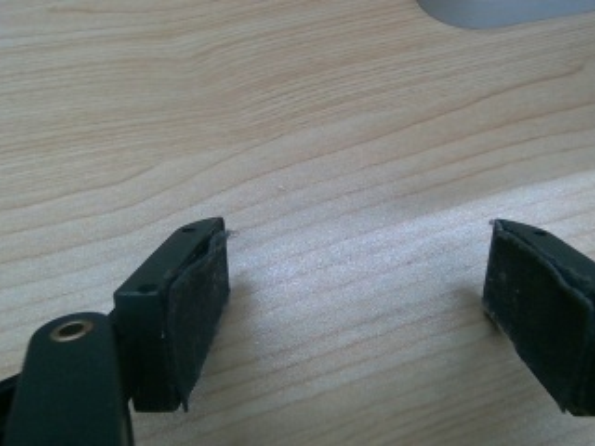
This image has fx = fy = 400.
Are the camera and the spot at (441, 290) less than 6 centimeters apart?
Nope.

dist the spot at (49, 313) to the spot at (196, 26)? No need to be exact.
Approximately 12 centimeters.

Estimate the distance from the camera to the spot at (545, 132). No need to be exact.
Approximately 13 centimeters.

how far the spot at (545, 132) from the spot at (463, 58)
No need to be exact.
Approximately 4 centimeters.

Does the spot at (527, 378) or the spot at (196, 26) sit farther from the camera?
The spot at (196, 26).

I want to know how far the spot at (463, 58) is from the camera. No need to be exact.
Approximately 15 centimeters.

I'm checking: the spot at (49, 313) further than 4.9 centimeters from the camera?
Yep.

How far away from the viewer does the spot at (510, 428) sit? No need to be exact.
Approximately 9 centimeters.

